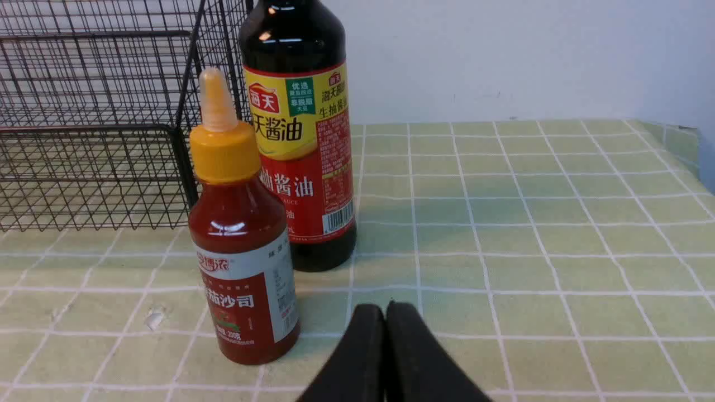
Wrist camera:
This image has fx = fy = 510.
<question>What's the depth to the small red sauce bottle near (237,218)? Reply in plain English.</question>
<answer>Estimated at 25.0 cm.</answer>
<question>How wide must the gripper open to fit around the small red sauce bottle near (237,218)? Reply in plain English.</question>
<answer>About 4.8 cm across.</answer>
